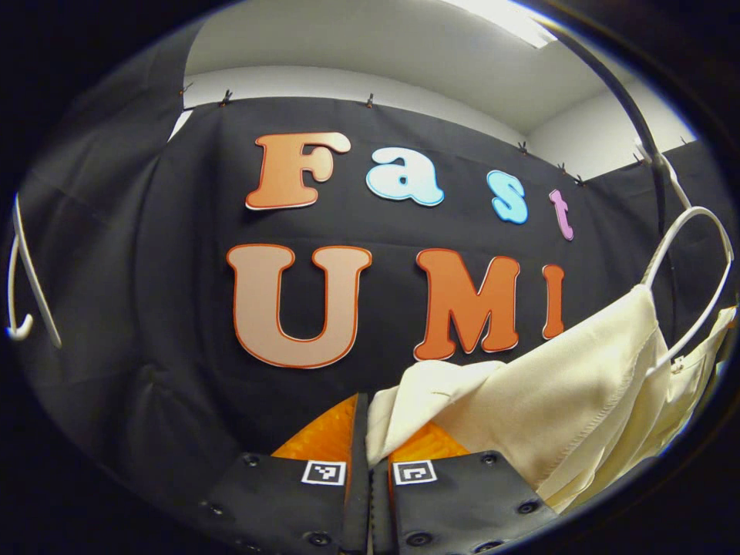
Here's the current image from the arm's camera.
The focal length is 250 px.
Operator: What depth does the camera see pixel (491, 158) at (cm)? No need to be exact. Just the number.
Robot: 76
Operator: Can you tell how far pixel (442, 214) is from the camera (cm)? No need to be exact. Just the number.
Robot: 62
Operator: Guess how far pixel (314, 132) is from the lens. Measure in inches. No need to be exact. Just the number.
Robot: 24
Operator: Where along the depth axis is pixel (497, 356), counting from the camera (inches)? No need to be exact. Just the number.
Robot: 22
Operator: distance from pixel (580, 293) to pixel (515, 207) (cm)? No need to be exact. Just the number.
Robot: 46
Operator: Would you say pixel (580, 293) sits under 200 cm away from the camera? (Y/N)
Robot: Y
